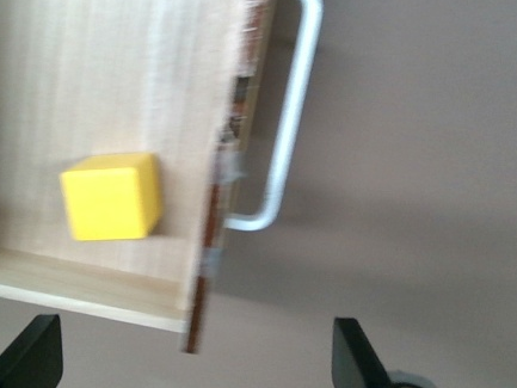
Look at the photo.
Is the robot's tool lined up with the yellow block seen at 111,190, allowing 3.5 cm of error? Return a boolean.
false
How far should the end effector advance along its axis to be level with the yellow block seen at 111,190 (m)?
The yellow block seen at 111,190 is 0.155 m ahead.
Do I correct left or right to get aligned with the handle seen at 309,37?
Should be right.
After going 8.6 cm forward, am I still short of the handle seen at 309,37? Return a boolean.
true
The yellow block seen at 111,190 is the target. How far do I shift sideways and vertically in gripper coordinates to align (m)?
Shift 0.070 m left and 0.023 m up.
